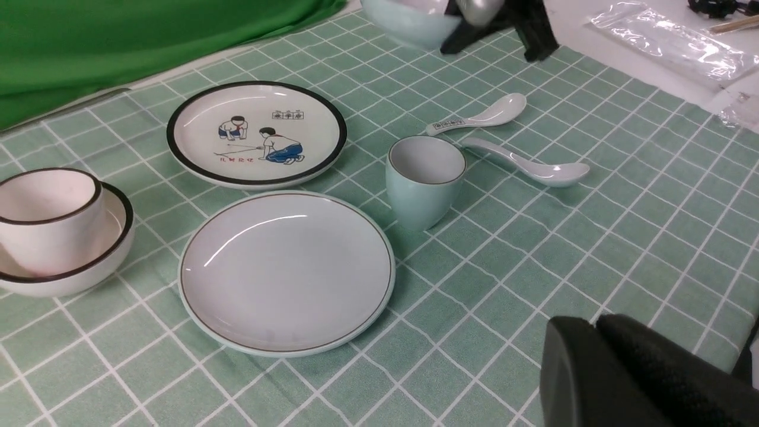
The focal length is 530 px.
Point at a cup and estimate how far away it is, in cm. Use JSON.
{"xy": [425, 166], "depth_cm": 51.9}
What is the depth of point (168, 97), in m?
0.65
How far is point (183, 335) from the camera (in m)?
0.42
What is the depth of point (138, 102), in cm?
63.2
